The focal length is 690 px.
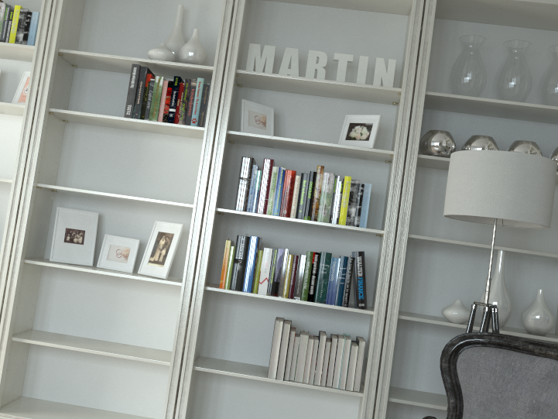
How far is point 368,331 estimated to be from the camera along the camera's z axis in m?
3.79

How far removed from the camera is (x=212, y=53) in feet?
12.9

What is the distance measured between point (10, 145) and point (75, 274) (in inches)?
33.5

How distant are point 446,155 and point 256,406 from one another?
5.55 ft

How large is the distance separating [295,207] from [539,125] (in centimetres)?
144

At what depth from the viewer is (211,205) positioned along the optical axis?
3499mm

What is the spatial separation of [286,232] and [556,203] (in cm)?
147

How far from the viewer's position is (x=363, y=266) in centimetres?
352

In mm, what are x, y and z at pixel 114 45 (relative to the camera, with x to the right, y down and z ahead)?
(-964, -960, 3948)

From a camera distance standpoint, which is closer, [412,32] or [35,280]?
[412,32]

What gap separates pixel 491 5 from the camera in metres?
3.60

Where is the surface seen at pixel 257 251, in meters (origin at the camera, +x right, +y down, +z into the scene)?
(-0.11, 0.22, 3.55)

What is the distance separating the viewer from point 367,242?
12.6 ft

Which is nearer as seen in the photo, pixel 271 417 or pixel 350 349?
pixel 350 349

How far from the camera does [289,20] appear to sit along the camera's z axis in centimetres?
392

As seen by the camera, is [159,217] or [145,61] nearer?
[145,61]

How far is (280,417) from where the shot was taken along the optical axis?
379 cm

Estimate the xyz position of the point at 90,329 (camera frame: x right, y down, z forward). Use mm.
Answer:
(-1070, 680, 3856)

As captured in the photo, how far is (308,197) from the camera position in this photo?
11.7ft

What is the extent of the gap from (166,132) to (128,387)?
56.9 inches

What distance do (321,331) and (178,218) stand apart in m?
1.01
